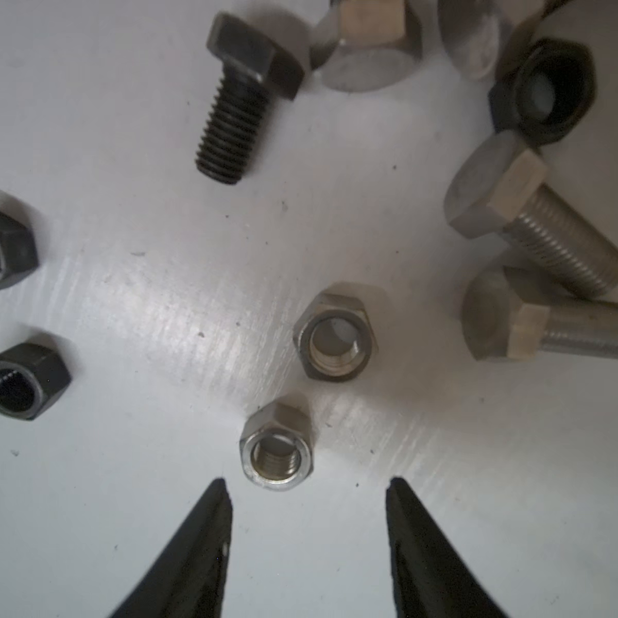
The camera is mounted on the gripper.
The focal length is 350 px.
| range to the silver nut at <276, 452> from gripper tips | 1 inch |
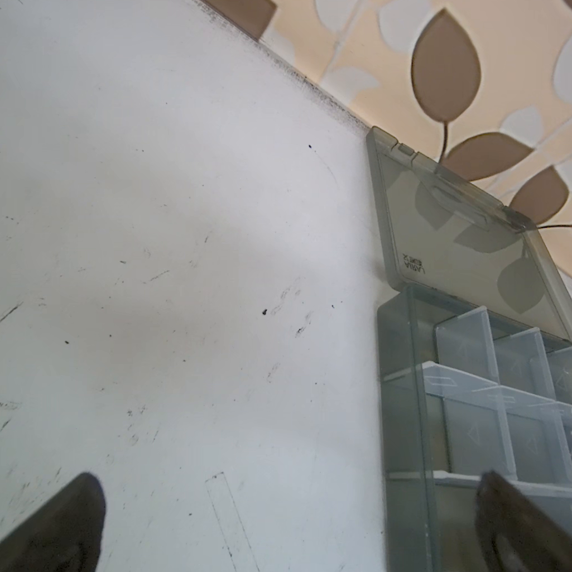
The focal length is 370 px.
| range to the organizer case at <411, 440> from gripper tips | 7 inches |
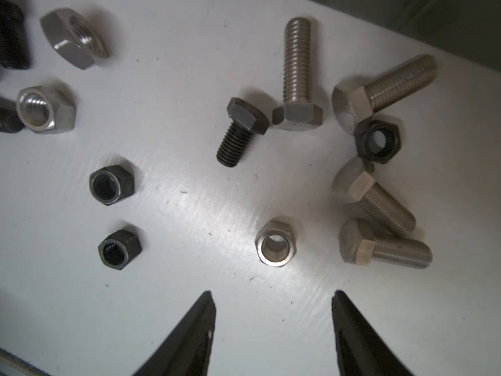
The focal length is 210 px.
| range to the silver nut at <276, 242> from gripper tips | 2 inches |
